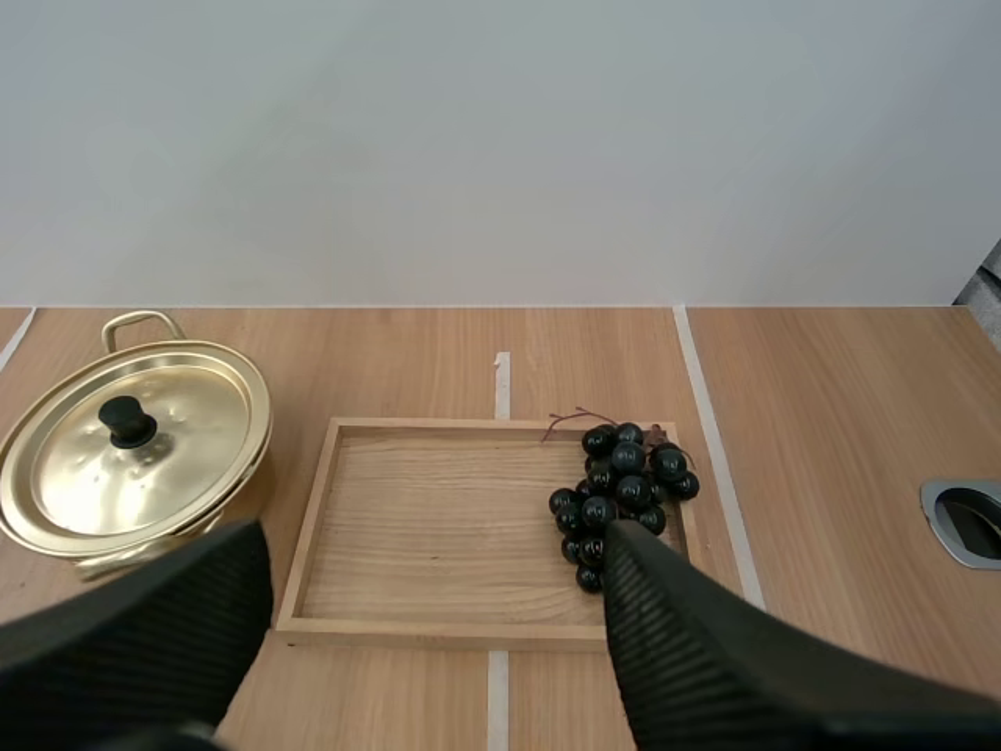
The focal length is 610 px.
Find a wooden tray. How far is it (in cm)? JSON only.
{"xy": [429, 546], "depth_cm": 41.1}
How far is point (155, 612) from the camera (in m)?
0.080
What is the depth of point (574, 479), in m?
0.443
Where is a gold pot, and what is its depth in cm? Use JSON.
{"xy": [127, 460], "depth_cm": 37.8}
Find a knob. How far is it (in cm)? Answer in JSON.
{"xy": [122, 415], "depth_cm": 37.2}
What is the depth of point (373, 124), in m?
0.441
